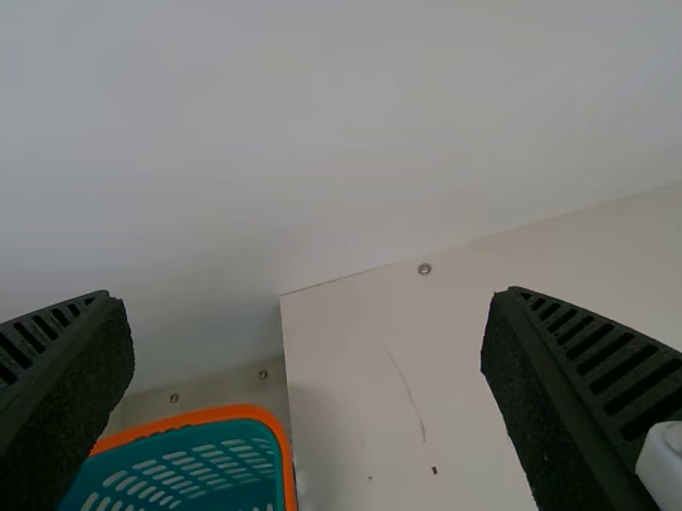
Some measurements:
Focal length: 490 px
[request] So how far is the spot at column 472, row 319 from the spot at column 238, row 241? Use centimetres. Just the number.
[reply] 24.6
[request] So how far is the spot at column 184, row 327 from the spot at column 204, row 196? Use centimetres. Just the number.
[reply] 22.2
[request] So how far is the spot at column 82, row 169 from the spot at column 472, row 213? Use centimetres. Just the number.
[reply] 36.0
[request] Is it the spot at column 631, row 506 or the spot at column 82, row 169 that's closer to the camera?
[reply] spot at column 631, row 506
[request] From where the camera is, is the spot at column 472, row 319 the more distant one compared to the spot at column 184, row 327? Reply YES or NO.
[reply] NO
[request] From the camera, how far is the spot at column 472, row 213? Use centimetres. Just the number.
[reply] 50.1
